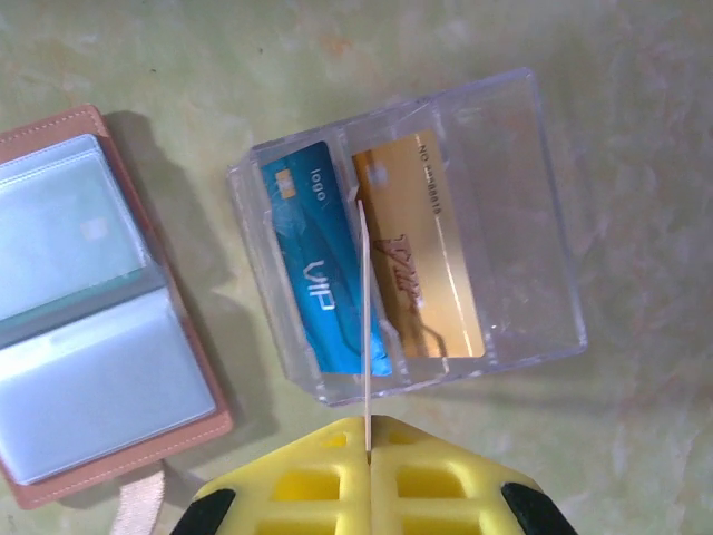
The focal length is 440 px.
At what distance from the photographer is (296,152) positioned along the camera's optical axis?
0.546 ft

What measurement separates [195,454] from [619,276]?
235mm

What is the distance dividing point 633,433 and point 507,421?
0.075m

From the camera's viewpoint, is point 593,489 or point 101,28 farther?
point 593,489

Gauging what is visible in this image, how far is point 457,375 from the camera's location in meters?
0.167

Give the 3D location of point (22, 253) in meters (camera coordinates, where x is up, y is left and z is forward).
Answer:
(0.006, 0.143, 0.182)

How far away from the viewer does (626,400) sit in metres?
0.235

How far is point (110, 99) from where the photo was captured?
0.623 ft

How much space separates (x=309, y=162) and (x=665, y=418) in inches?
9.40

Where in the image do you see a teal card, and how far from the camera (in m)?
(318, 273), 0.177 m

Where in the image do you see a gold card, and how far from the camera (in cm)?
[421,251], 16.4 cm

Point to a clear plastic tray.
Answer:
(524, 223)

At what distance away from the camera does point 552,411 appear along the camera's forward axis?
0.758ft

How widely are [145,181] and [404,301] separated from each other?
0.128m

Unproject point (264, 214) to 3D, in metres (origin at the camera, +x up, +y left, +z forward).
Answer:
(0.020, 0.035, 0.161)

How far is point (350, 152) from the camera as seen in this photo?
16.7 centimetres

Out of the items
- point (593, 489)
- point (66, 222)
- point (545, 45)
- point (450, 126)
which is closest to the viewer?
point (450, 126)

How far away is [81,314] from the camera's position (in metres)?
0.186

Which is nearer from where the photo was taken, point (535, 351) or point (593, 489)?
point (535, 351)

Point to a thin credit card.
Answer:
[363, 312]

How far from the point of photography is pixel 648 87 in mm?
216

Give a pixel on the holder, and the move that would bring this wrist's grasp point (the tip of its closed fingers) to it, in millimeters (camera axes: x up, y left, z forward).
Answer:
(95, 323), offset (12, 117, 95)
